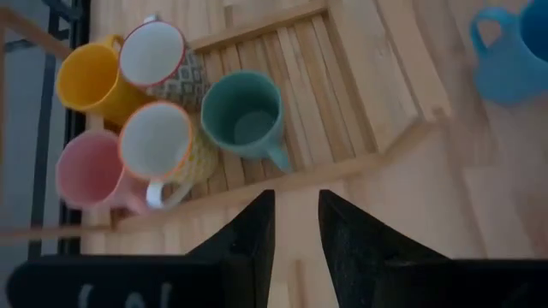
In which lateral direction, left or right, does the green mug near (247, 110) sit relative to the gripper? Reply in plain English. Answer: The green mug near (247, 110) lies to the gripper's left.
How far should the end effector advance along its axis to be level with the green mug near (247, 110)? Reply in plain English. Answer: To be level with the green mug near (247, 110), the gripper must still advance 281mm.
